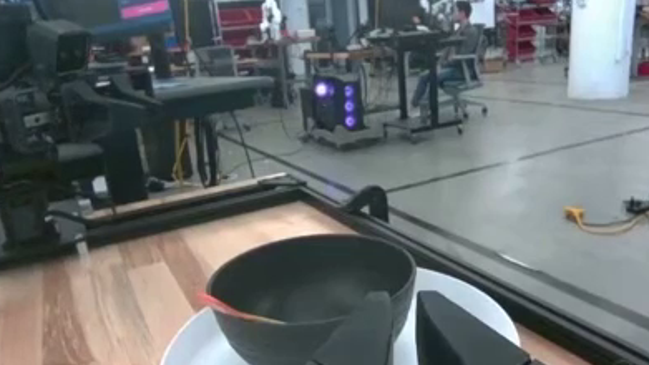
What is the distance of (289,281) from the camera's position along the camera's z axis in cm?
45.6

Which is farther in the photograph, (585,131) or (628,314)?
(585,131)

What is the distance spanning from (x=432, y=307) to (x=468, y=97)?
6.184 meters

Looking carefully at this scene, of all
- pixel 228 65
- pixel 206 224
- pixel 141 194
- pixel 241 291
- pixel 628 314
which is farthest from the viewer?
pixel 228 65

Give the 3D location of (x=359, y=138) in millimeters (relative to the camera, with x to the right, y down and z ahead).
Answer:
(322, -393, 4946)

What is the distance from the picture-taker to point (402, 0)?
482.6cm

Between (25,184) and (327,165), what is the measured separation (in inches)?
147.19

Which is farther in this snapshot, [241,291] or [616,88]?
[616,88]

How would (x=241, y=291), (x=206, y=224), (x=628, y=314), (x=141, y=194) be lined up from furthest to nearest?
(x=628, y=314) → (x=141, y=194) → (x=206, y=224) → (x=241, y=291)

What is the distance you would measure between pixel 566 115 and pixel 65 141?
5.295m

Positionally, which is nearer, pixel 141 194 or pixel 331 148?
pixel 141 194

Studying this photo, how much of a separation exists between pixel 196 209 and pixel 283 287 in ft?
1.226

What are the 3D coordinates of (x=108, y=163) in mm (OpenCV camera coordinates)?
(-432, -37, 1111)

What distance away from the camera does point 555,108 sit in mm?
5278

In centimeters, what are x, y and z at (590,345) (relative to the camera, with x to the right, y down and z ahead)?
(19.7, 12.1, 38.3)

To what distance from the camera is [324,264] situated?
461 mm

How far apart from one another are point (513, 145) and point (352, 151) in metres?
1.360

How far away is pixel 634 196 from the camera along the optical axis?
10.104 ft

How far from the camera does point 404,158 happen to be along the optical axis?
173.80 inches

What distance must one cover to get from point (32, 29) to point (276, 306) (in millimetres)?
400

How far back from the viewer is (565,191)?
330.0 centimetres

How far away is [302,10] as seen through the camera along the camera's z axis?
18.994 feet

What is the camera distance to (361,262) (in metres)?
0.451
